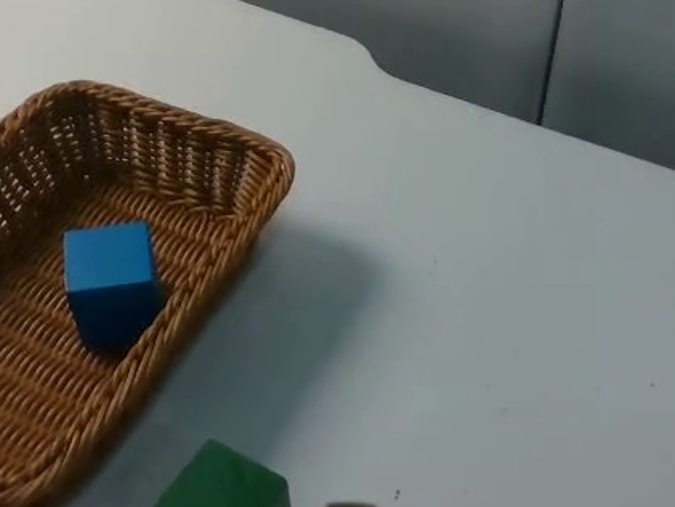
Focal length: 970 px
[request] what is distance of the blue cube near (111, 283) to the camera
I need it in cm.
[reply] 55 cm.
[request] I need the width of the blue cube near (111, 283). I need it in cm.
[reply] 5 cm.
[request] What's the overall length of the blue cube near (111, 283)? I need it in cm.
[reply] 8 cm.
